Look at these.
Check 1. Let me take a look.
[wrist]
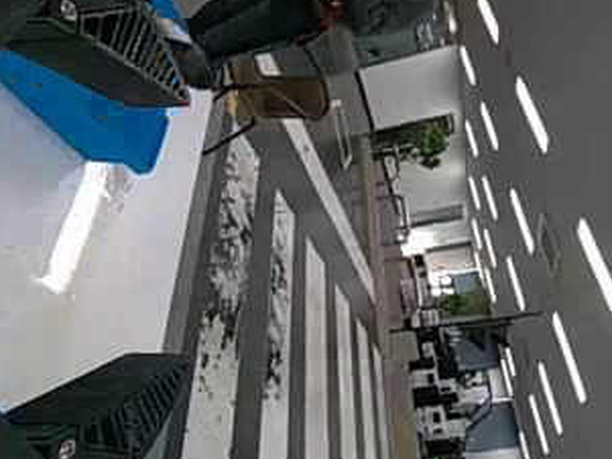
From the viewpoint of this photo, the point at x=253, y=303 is 2.76 meters away.
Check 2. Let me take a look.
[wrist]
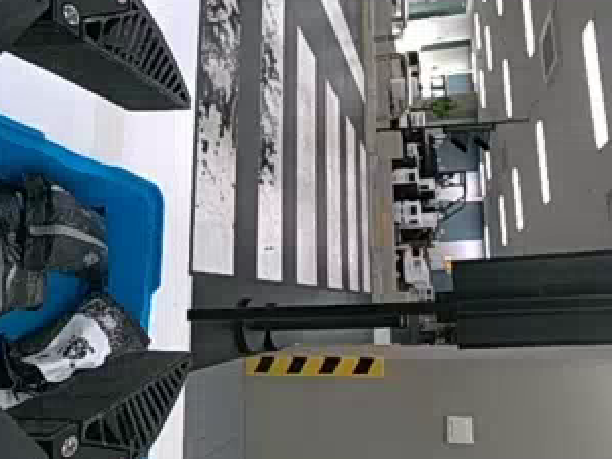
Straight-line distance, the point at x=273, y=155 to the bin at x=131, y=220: 2.69 meters.
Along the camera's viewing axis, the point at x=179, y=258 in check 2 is 0.70 meters out.
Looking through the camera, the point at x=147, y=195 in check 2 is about 0.52 meters away.
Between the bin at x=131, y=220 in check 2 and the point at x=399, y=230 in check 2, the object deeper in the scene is the point at x=399, y=230 in check 2.
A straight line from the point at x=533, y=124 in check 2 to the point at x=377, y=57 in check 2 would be 2.94 meters long.
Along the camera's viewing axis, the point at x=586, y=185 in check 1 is 4.18 meters out.
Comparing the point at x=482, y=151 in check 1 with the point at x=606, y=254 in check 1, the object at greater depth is the point at x=482, y=151 in check 1.
